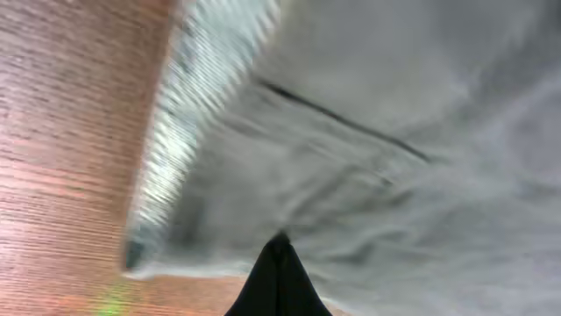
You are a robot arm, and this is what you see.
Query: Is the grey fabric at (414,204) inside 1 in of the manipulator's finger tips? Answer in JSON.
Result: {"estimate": false}
